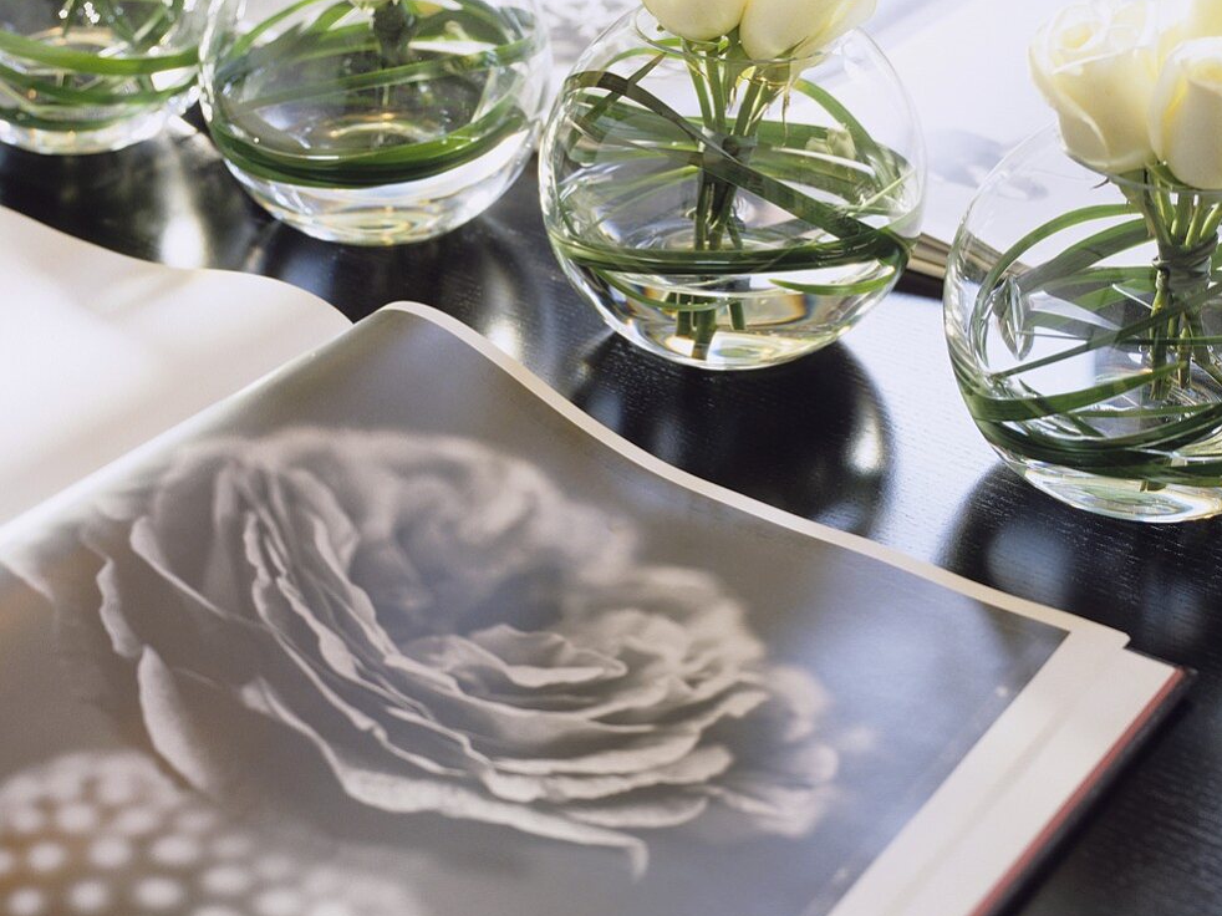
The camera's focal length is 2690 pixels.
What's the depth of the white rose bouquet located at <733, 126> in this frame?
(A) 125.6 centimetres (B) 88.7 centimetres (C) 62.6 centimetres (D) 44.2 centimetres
B
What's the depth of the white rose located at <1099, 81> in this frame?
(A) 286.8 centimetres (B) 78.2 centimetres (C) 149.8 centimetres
B
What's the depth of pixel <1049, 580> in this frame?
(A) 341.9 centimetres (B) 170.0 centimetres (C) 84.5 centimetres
C
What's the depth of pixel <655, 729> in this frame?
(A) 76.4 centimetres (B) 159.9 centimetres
A
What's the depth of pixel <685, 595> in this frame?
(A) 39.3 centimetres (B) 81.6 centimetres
B
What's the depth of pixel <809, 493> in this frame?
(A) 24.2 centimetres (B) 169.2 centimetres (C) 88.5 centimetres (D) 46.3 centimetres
C
